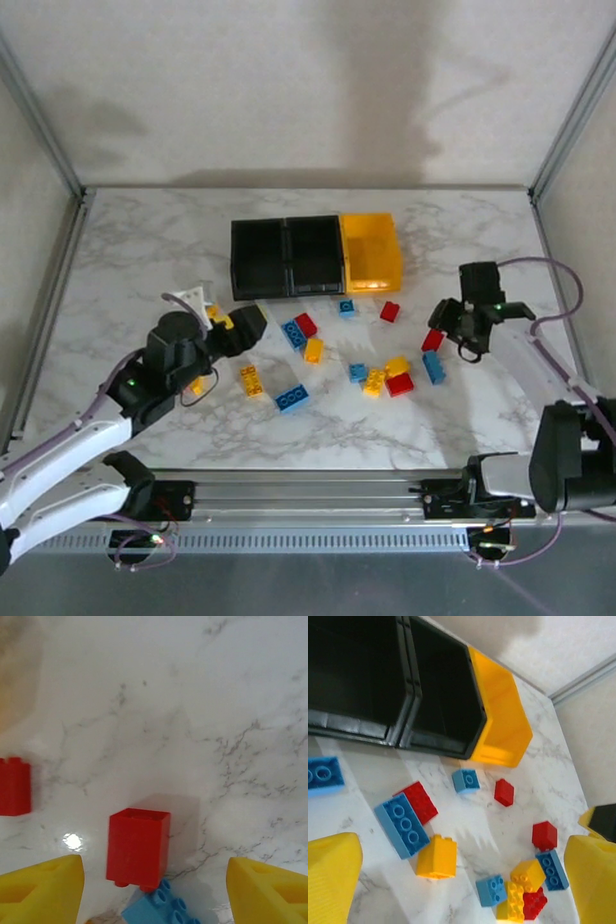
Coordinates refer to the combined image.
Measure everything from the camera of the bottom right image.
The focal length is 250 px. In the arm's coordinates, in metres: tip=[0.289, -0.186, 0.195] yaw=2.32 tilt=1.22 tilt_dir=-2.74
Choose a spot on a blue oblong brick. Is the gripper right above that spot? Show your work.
Blue oblong brick: pixel (402, 824)
Going straight down, the gripper lands at: (317, 888)
Error right in the picture ≈ 0.065 m
Error up in the picture ≈ 0.070 m
Picture right, in the arm's axes = (cos(yaw), sin(yaw)) = (cos(2.32), sin(2.32)) = (-0.681, 0.732)
Picture up, in the arm's axes = (-sin(yaw), cos(yaw)) = (-0.732, -0.681)
Move = error right × picture right + error up × picture up = 0.065 × (-0.681, 0.732) + 0.070 × (-0.732, -0.681) = (-0.096, 0.000) m
New position = tip + move = (0.289, -0.186) + (-0.096, 0.000) = (0.193, -0.186) m
Length of the move = √((-0.096)² + 0.000²) = 0.096 m
Lined up (within 0.02 m)? 0.096 ≥ 0.02, so no
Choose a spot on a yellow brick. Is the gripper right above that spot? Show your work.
Yellow brick: pixel (437, 857)
Going straight down, the gripper lands at: (317, 888)
Error right in the picture ≈ 0.101 m
Error up in the picture ≈ 0.038 m
Picture right, in the arm's axes = (cos(yaw), sin(yaw)) = (cos(2.32), sin(2.32)) = (-0.681, 0.732)
Picture up, in the arm's axes = (-sin(yaw), cos(yaw)) = (-0.732, -0.681)
Move = error right × picture right + error up × picture up = 0.101 × (-0.681, 0.732) + 0.038 × (-0.732, -0.681) = (-0.097, 0.048) m
New position = tip + move = (0.289, -0.186) + (-0.097, 0.048) = (0.192, -0.138) m
Length of the move = √((-0.097)² + 0.048²) = 0.108 m
Lined up (within 0.02 m)? 0.108 ≥ 0.02, so no
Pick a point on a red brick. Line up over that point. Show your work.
Red brick: pixel (420, 802)
Going straight down, the gripper lands at: (317, 888)
Error right in the picture ≈ 0.077 m
Error up in the picture ≈ 0.098 m
Picture right, in the arm's axes = (cos(yaw), sin(yaw)) = (cos(2.32), sin(2.32)) = (-0.681, 0.732)
Picture up, in the arm's axes = (-sin(yaw), cos(yaw)) = (-0.732, -0.681)
Move = error right × picture right + error up × picture up = 0.077 × (-0.681, 0.732) + 0.098 × (-0.732, -0.681) = (-0.124, -0.010) m
New position = tip + move = (0.289, -0.186) + (-0.124, -0.010) = (0.165, -0.196) m
Length of the move = √((-0.124)² + (-0.010)²) = 0.124 m
Lined up before the move (within 0.02 m)? 0.124 ≥ 0.02, so no
